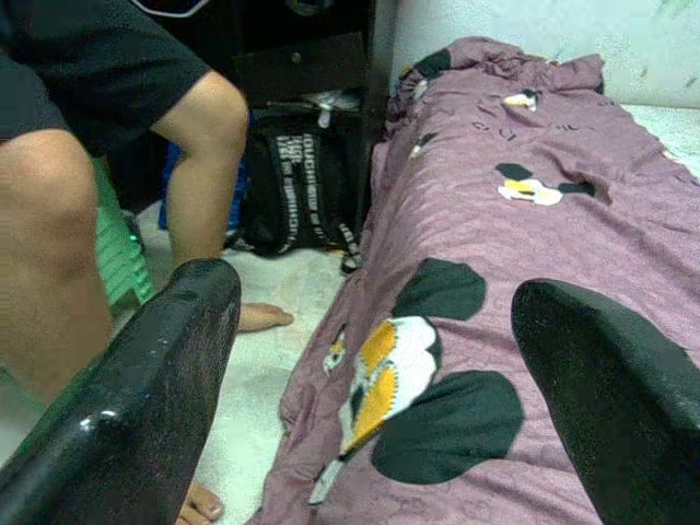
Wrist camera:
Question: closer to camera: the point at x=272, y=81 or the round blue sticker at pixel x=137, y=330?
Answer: round blue sticker not found

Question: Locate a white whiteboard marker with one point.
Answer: not in the image

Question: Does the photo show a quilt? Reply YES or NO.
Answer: YES

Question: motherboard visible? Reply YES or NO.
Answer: NO

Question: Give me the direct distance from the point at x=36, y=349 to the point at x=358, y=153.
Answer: 79.1 centimeters

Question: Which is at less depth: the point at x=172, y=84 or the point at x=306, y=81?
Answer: the point at x=172, y=84

